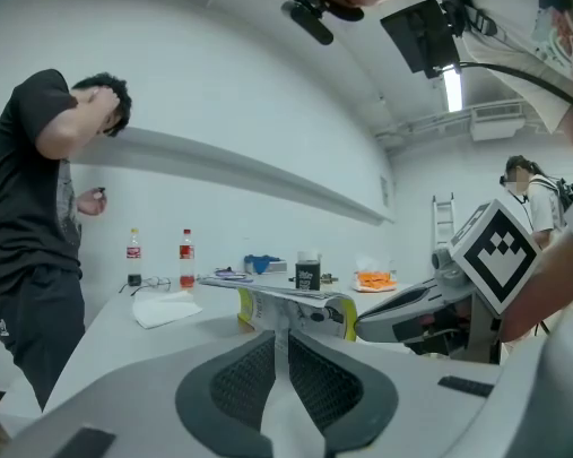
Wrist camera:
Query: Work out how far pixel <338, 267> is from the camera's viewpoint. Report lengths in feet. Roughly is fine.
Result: 6
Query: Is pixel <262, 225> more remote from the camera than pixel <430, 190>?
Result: no
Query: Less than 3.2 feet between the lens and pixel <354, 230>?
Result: no
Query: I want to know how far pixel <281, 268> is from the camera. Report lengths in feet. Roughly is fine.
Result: 4
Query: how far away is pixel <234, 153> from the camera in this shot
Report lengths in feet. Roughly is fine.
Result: 3
